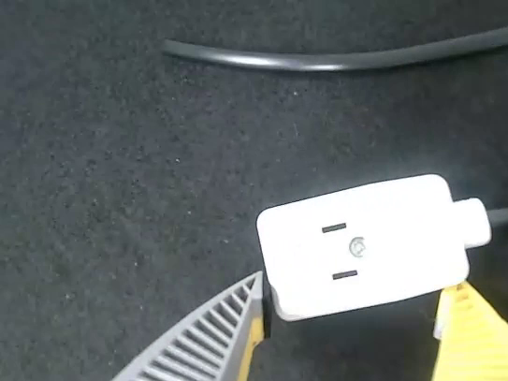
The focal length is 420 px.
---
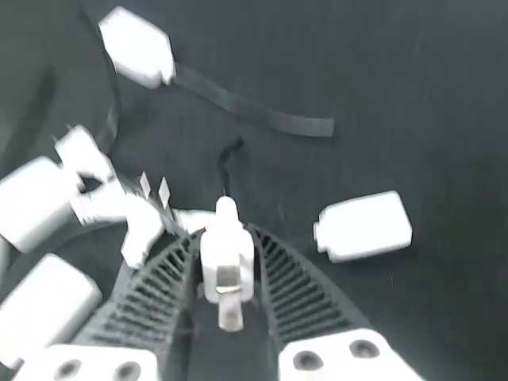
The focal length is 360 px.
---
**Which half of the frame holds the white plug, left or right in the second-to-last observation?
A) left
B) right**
B)

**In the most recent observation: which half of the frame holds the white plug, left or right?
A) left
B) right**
A)

